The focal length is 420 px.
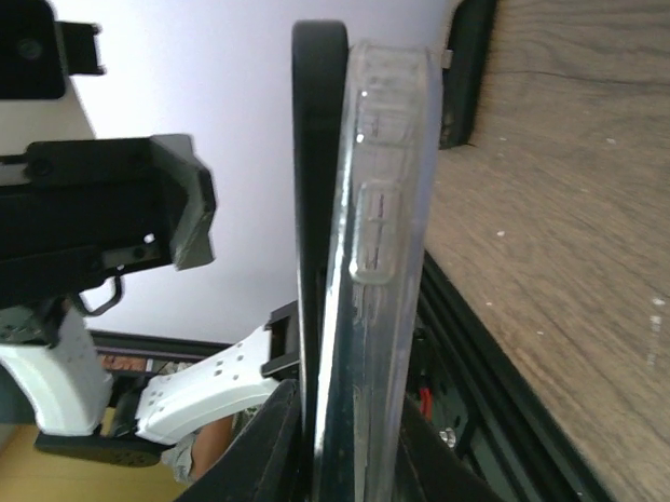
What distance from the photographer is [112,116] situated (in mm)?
571

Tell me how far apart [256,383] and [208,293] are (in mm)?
378

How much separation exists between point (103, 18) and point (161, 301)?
0.424 meters

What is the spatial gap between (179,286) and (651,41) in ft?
2.187

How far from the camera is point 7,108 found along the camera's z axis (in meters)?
0.174

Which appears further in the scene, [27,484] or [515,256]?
[27,484]

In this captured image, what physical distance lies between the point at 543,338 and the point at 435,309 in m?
0.157

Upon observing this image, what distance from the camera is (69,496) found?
3020mm

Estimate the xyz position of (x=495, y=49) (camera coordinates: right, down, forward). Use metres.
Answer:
(0.143, -0.179, 0.372)

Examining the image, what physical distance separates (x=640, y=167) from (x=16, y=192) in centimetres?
29.1

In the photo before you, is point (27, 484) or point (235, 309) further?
point (27, 484)

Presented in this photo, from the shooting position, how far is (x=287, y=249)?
69.1 cm

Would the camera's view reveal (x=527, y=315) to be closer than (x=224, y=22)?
Yes

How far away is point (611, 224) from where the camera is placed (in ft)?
0.736

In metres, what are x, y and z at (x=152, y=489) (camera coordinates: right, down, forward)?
(-1.373, 1.796, 3.123)

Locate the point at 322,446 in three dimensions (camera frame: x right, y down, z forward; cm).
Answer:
(-0.2, 2.6, 5.5)

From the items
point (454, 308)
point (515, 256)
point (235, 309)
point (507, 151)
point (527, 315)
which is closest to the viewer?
point (527, 315)

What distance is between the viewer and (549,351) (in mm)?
257

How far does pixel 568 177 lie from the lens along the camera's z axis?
0.261m

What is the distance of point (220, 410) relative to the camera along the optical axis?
0.401 metres

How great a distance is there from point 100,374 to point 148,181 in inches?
11.55

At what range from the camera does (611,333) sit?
215mm

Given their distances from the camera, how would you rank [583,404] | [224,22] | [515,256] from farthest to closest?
[224,22], [515,256], [583,404]
